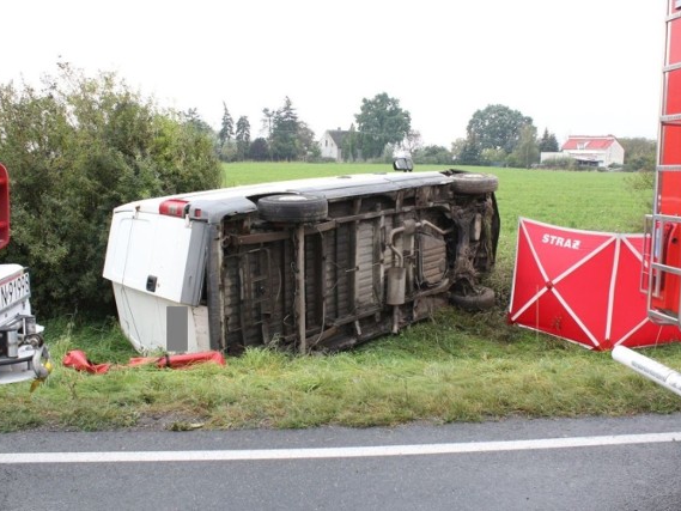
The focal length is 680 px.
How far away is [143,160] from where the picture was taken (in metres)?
10.7

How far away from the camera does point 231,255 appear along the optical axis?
23.1 feet

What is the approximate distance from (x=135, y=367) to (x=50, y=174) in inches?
222

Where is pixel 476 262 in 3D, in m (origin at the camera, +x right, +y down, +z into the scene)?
(2.26, 0.12, 11.33)

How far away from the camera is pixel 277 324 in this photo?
25.3ft

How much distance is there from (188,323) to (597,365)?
3.93 m

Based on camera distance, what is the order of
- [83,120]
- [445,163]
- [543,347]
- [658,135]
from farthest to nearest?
[445,163] > [83,120] > [543,347] > [658,135]

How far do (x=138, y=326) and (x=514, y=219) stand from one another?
1825 cm

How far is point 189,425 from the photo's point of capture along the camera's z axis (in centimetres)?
436

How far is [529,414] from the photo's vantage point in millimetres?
4564

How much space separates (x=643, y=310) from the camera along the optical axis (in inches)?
328

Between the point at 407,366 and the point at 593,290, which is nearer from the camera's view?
the point at 407,366

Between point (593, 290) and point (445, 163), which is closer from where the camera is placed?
point (593, 290)

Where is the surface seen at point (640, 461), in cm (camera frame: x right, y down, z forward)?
(172, 118, 391)

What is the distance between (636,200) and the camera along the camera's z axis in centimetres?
3146

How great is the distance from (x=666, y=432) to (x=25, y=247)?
30.1 feet

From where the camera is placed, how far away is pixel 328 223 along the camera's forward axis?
26.5 ft

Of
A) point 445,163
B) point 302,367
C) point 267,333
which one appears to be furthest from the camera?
point 445,163

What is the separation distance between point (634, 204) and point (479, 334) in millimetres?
23781

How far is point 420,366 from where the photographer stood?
19.9 ft

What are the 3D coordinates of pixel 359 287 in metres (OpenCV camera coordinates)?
(0.24, 0.41, 8.74)

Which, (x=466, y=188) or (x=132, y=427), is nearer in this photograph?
(x=132, y=427)

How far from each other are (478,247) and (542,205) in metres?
19.8
